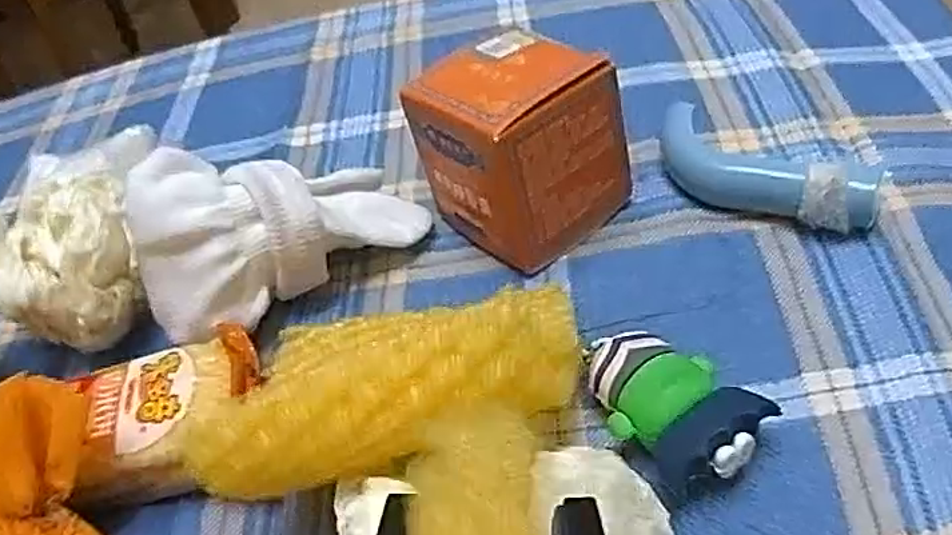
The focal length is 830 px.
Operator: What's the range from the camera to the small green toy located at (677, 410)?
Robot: Approximately 17 centimeters.
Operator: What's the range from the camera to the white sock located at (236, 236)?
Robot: Approximately 21 centimeters.
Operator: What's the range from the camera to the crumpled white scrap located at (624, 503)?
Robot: Approximately 15 centimeters.
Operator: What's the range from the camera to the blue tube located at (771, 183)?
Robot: Approximately 22 centimeters.
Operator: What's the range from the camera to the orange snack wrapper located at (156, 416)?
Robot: Approximately 19 centimeters.
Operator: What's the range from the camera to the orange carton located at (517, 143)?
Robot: Approximately 21 centimeters.
